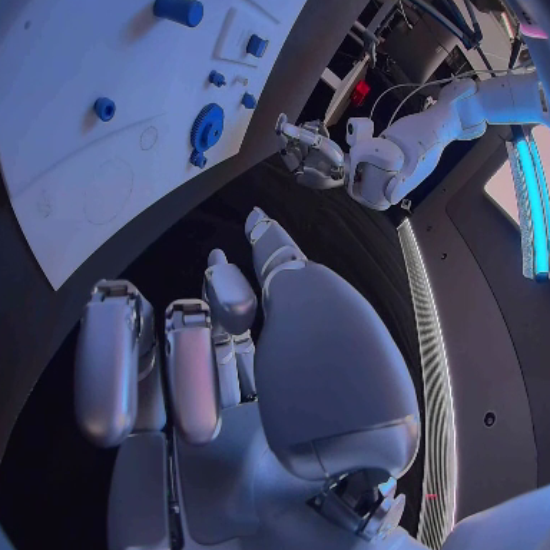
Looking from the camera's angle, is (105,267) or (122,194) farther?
(105,267)

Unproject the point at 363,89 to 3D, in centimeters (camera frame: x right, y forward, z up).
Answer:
(84.9, 143.9, 143.9)

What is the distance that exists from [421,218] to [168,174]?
321.0 cm

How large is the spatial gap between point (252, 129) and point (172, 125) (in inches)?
10.53

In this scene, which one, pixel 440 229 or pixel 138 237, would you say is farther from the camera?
pixel 440 229

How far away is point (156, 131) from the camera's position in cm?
16.5

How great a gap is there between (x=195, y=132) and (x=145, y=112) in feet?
0.307

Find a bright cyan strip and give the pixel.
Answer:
(534, 211)

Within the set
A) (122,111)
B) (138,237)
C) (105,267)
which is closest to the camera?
(122,111)

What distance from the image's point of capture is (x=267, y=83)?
0.311 meters

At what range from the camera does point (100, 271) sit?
0.648ft

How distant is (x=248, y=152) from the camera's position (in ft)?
1.554

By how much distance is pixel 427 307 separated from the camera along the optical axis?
1496 mm

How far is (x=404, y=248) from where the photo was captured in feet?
7.493

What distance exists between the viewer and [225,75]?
0.201 metres

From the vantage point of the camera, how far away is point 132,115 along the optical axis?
4.64 inches

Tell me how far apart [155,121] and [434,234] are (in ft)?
9.297

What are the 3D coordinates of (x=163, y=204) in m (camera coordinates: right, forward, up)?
(-0.179, 0.275, 0.094)
